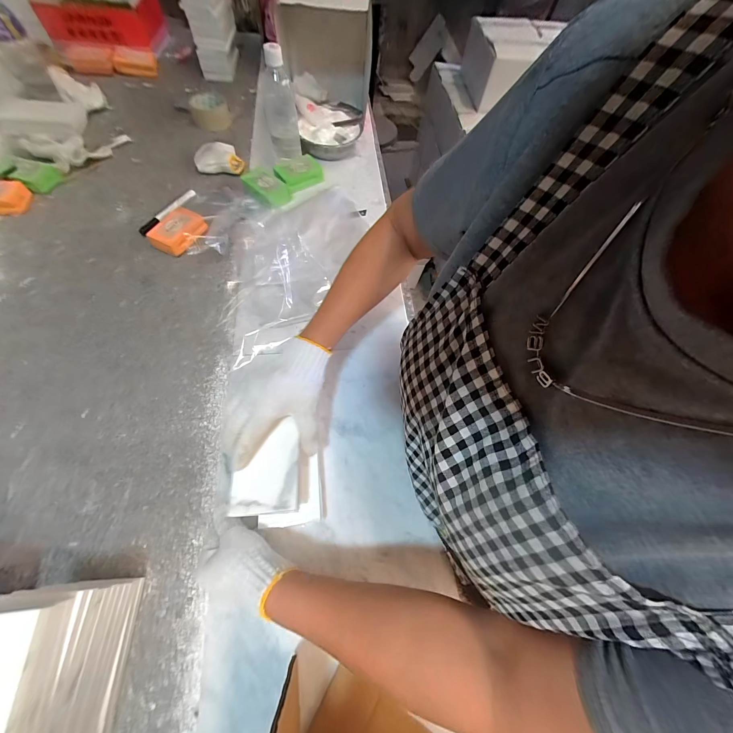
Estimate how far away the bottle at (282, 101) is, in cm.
64.0
